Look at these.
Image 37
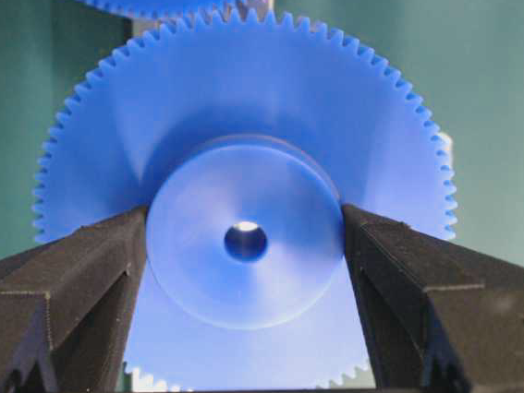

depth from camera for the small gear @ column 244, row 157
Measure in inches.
That's 5.9 inches.
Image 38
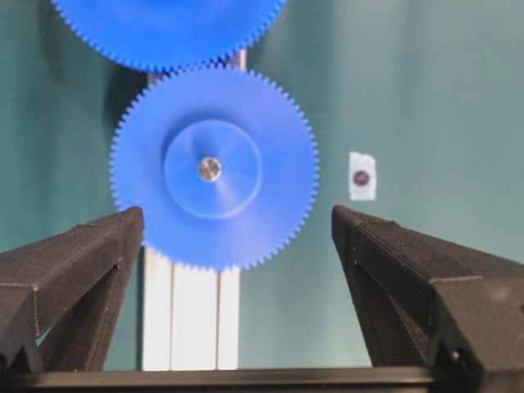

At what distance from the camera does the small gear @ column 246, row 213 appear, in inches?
About 11.9 inches from the camera.
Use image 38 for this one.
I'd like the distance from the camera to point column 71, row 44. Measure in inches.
It's about 13.9 inches away.
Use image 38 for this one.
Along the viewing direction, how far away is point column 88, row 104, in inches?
Its depth is about 13.9 inches.
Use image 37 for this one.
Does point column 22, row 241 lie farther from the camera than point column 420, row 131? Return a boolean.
True
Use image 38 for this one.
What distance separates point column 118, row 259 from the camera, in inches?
The camera is 5.6 inches from point column 118, row 259.
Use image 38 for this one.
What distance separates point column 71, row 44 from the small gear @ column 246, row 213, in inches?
approx 6.8 inches
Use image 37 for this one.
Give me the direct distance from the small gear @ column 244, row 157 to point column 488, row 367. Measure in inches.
Estimated: 3.4 inches.
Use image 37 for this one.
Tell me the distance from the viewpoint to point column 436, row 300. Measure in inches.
About 3.7 inches from the camera.
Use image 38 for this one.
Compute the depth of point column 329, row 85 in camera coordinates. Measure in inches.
13.8 inches, roughly.
